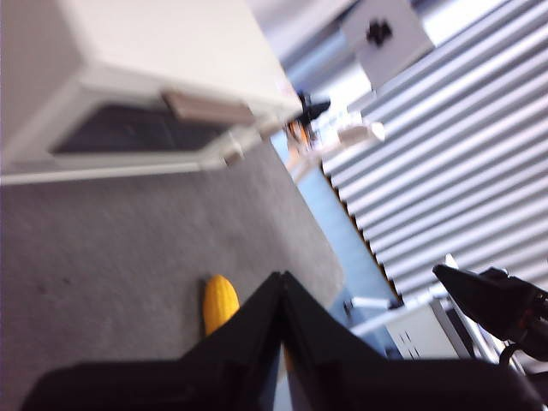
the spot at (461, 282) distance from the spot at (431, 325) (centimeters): 169
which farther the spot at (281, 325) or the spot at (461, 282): spot at (461, 282)
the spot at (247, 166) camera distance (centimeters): 77
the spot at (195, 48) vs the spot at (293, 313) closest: spot at (293, 313)
